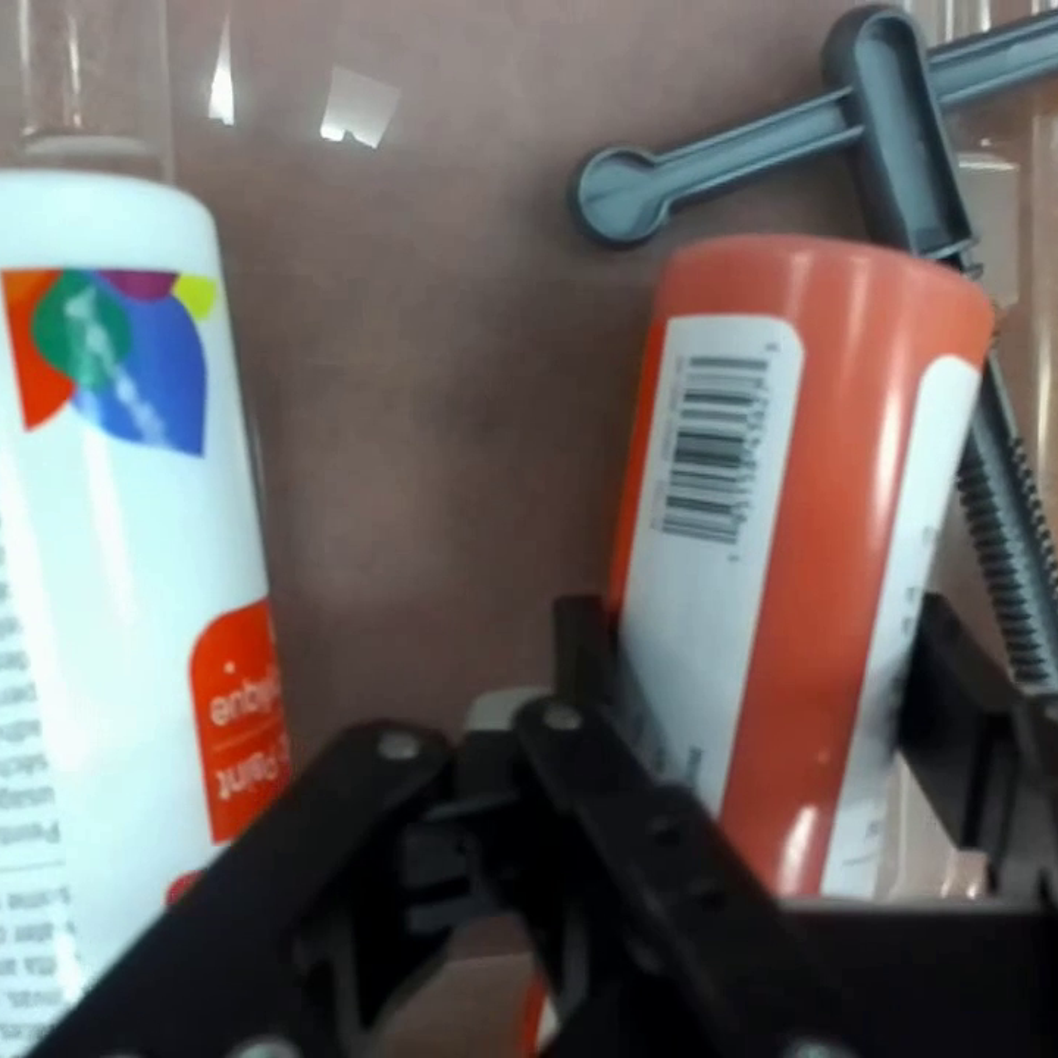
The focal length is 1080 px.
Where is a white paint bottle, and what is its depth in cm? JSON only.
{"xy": [16, 588], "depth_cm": 13.6}
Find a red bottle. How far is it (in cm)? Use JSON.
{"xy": [838, 440], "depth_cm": 13.7}
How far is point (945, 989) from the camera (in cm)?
8.7
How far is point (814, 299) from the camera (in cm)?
13.6
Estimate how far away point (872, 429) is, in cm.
13.8
